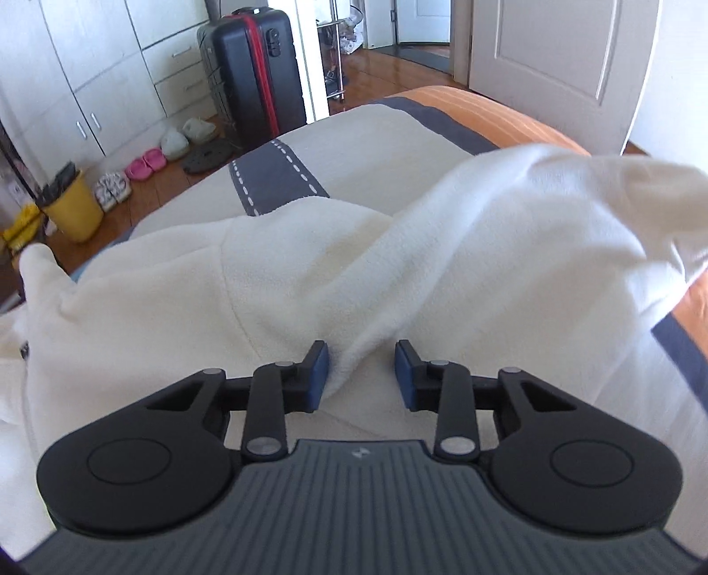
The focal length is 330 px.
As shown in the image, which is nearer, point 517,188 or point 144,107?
point 517,188

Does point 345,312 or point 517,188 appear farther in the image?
point 517,188

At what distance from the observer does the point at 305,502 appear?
45 mm

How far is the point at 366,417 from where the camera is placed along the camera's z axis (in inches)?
5.41

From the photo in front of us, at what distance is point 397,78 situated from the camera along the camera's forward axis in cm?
153.4

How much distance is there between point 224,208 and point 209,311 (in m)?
0.122

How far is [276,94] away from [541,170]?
793 millimetres

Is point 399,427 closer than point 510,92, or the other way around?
point 399,427

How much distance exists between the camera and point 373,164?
25.7 centimetres

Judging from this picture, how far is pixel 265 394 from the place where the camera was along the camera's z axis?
3.21 inches

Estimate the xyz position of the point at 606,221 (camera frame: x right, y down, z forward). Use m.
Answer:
(0.158, -0.033, 0.165)

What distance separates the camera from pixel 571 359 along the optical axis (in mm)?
124

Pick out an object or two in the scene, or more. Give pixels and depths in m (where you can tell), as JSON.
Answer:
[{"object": "bed", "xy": [376, 133], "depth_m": 0.286}, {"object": "cream fleece garment", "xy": [336, 274]}]

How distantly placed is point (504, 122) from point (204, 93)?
60.16 inches

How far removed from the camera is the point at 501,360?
13.5 cm

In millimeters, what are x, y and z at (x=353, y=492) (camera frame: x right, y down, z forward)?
(-1, 38, 48)

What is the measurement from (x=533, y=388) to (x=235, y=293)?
13.5cm

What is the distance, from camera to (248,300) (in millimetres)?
152
